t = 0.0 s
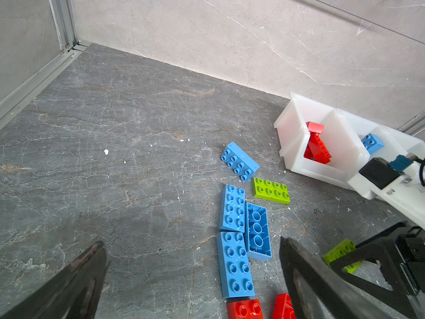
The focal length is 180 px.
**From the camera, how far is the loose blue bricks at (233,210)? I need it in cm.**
about 26.4 centimeters

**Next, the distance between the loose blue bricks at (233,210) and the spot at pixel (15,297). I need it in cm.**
about 24.4 centimeters

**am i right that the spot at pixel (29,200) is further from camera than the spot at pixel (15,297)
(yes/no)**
yes

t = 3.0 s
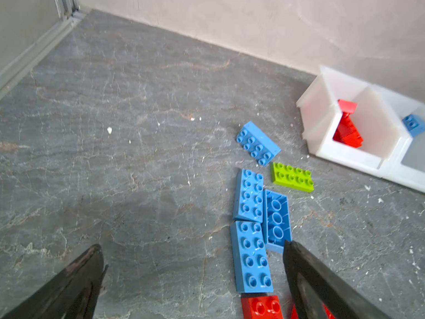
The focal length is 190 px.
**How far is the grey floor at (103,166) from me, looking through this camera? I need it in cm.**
about 22.4 centimeters

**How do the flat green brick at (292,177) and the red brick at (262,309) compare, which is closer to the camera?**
the red brick

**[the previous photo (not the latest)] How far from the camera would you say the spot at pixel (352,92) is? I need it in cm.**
about 63.6 centimeters

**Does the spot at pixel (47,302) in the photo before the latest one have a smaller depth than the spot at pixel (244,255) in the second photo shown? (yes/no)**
yes

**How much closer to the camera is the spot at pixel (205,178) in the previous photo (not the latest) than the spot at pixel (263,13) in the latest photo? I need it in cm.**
15.3 centimeters

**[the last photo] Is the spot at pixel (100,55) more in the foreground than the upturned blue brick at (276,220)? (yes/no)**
no

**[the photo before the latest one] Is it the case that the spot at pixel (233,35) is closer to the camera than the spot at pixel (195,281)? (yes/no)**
no

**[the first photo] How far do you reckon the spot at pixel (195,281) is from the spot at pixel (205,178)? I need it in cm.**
about 13.8 centimeters

